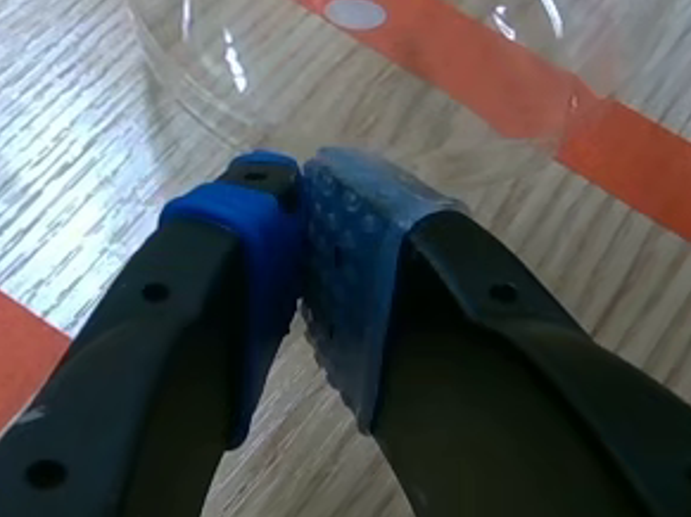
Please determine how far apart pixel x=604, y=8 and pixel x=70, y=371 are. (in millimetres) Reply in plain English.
The vector from pixel x=604, y=8 to pixel x=70, y=371 has a length of 141 millimetres.
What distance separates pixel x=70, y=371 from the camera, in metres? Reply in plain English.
Measured from the camera, pixel x=70, y=371 is 0.096 metres away.
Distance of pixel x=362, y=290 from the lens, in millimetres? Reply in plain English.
Pixel x=362, y=290 is at a depth of 134 millimetres.
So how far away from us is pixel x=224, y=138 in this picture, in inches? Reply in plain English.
In camera coordinates, pixel x=224, y=138 has a depth of 6.5 inches.
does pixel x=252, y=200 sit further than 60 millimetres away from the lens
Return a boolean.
true
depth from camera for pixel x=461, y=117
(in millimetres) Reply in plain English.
The camera sees pixel x=461, y=117 at a depth of 175 millimetres.
